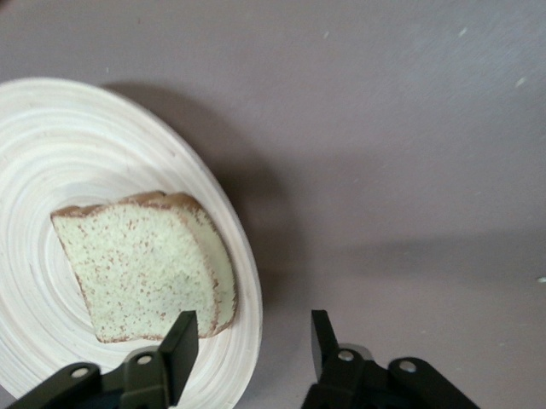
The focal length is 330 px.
excess range of the plate at 51,170 relative to the bread at 141,264: 36 millimeters
camera depth of the spot at 347,349: 115 millimeters
proximity winner the spot at 333,77 vs the spot at 261,256: The spot at 333,77
the spot at 123,100-the spot at 227,161 closer to camera: The spot at 123,100
the spot at 334,108 depth from viewpoint: 208 millimeters
the spot at 152,170 distance to camera: 222 millimeters
the bread at 141,264–the plate at 51,170 distance: 112 millimeters
